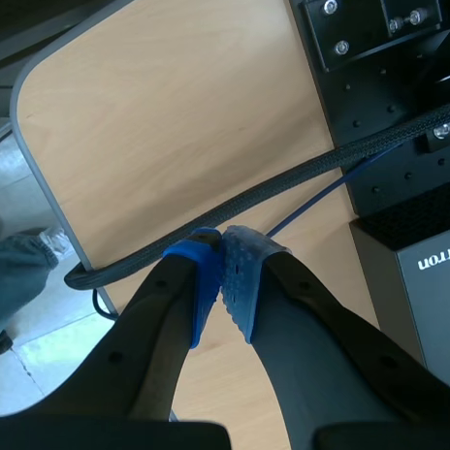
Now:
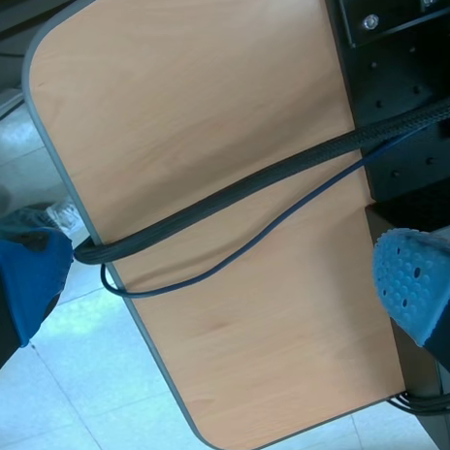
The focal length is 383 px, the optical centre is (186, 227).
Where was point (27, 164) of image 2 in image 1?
[19, 190]
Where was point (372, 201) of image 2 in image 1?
[356, 216]
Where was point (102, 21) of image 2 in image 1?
[86, 55]
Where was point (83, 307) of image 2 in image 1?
[79, 332]
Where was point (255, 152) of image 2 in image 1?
[239, 174]
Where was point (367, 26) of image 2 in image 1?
[338, 52]
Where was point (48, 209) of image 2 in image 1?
[41, 235]
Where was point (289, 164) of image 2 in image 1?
[272, 184]
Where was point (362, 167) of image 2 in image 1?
[343, 184]
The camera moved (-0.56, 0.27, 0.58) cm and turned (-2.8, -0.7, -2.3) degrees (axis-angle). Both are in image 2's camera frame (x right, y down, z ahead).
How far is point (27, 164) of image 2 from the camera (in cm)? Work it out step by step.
Same point in image 1: (19, 190)
Lens distortion: small
With the camera's turn undone = (19, 190) rotated by (2.8, 0.7, 2.3) degrees = (25, 165)
Parallax in x = 25 - 27 = -2 px, too small to triangulate
Estimated depth ≈ 106.0 cm
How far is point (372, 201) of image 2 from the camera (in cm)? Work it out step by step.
Same point in image 1: (356, 216)
Lens distortion: small
With the camera's turn undone = (356, 216) rotated by (2.8, 0.7, 2.3) degrees = (363, 204)
Parallax in x = 363 - 372 = -9 px, too small to triangulate
Estimated depth ≈ 32.4 cm
